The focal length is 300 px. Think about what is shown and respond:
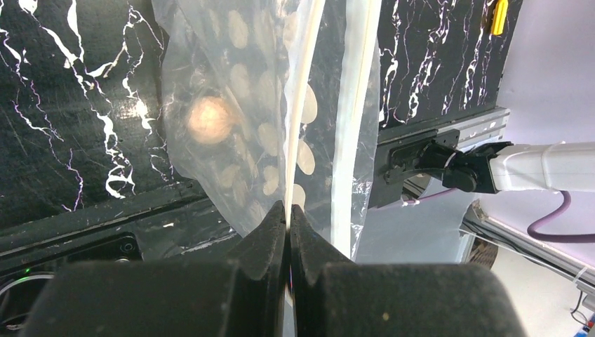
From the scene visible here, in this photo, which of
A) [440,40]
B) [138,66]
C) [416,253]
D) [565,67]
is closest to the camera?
[138,66]

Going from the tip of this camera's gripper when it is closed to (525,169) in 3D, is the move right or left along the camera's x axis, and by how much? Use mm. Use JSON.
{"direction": "right", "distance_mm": 325}

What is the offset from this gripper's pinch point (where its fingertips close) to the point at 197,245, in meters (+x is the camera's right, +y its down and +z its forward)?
(-0.120, 0.078, 0.242)

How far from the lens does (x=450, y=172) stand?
1.640ft

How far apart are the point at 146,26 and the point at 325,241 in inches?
10.80

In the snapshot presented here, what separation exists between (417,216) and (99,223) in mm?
597

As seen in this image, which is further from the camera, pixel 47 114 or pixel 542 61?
pixel 542 61

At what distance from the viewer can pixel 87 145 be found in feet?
0.928

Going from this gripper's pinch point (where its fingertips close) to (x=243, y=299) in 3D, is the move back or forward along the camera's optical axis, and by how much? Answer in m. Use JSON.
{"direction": "back", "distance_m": 0.108}

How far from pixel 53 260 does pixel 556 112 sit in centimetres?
87.6

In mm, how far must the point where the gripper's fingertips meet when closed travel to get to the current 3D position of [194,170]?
217

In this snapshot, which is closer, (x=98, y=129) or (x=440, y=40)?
(x=98, y=129)

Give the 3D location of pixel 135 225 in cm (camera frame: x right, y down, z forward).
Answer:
(-17.6, 6.0, 33.8)

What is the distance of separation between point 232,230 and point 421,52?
15.58 inches

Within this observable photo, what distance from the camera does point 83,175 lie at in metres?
0.291

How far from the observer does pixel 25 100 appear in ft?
0.811

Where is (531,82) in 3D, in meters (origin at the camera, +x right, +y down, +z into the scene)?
(0.513, -0.191, 0.641)

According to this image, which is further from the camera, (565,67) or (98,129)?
(565,67)

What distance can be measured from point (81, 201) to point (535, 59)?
0.830m

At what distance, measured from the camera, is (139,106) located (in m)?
0.294

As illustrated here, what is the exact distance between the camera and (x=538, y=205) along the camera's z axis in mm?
694

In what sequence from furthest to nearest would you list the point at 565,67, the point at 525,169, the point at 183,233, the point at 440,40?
the point at 565,67, the point at 440,40, the point at 525,169, the point at 183,233

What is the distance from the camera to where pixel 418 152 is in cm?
55.9

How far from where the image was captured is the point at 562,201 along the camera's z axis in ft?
2.138

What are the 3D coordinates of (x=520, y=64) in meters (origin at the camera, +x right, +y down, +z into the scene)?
(0.494, -0.232, 0.648)

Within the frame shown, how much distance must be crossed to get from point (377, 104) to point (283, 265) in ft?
1.315

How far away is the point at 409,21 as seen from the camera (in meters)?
0.437
